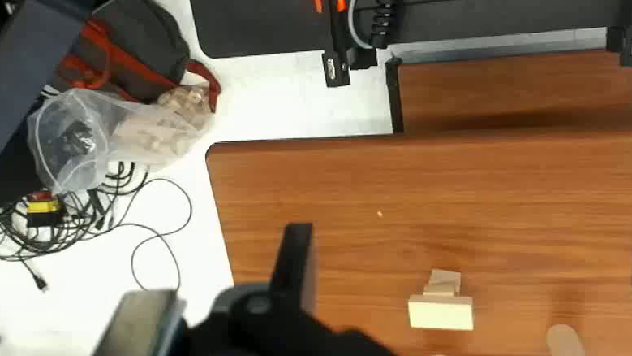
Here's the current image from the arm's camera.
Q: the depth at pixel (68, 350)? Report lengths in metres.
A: 2.131 metres
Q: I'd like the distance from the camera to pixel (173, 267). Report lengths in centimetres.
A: 180.8 centimetres
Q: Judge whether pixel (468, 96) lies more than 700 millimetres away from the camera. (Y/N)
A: Y
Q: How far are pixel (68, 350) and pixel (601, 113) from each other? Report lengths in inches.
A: 74.9 inches
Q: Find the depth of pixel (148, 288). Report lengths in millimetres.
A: 1879 millimetres
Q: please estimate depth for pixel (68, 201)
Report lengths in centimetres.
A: 184.0 centimetres
